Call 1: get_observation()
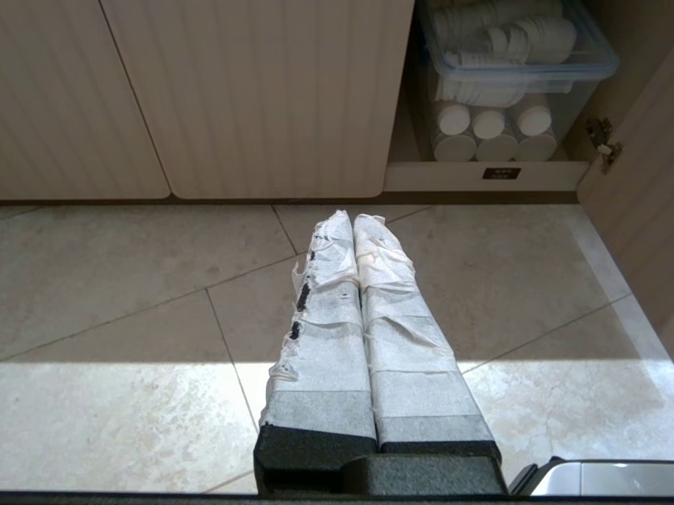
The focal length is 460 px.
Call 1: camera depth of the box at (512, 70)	76.9 centimeters
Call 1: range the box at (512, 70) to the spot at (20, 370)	96.4 centimeters
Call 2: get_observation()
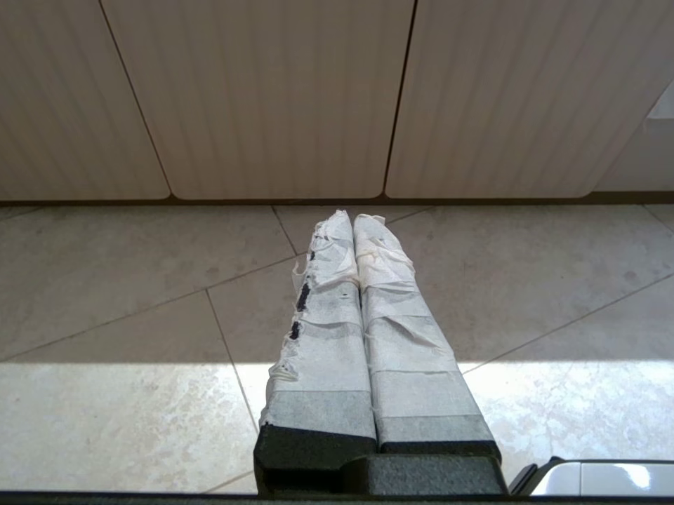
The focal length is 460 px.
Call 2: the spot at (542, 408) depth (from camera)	75.2 centimeters
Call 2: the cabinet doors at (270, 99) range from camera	73.1 centimeters
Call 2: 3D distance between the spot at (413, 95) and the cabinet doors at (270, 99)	22.8 centimeters
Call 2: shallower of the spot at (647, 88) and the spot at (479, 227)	the spot at (647, 88)
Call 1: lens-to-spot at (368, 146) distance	82.5 centimeters
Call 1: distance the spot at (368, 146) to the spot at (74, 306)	61.3 centimeters
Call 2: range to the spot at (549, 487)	44.7 centimeters
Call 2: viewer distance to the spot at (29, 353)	76.6 centimeters
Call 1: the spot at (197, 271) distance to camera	88.1 centimeters
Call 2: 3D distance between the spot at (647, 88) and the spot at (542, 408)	53.6 centimeters
